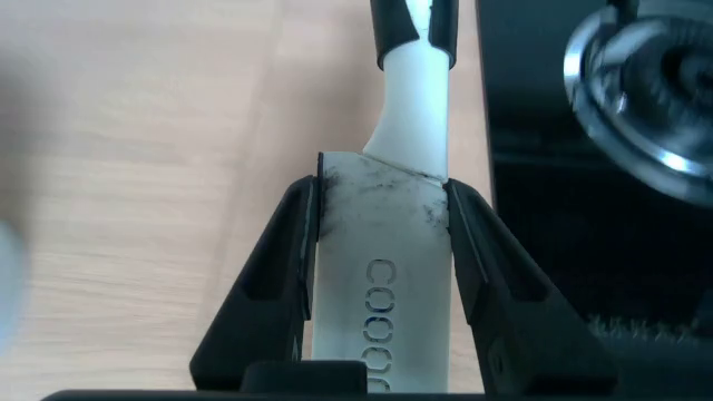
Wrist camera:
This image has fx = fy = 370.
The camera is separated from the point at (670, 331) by 0.25m.
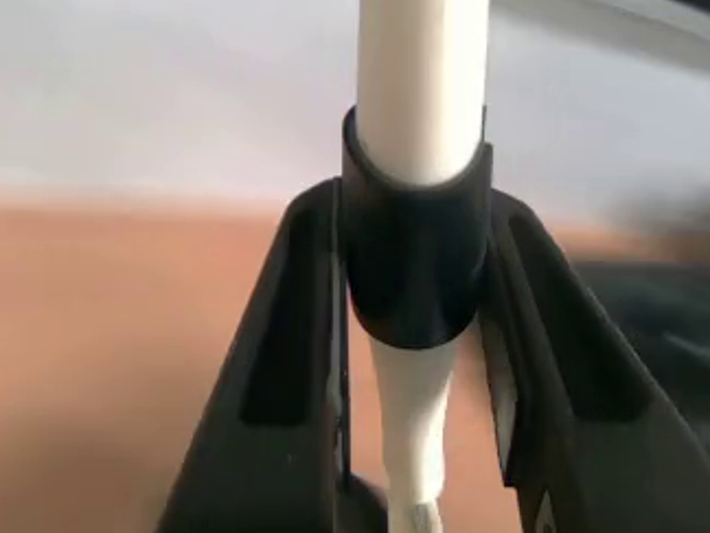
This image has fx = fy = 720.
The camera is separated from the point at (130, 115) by 0.71m.
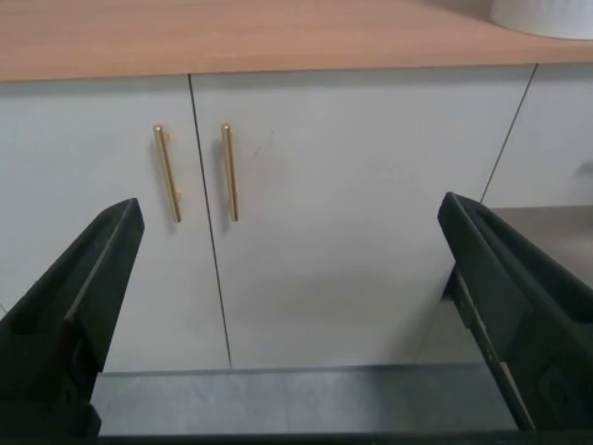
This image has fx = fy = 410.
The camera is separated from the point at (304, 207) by 0.59m.
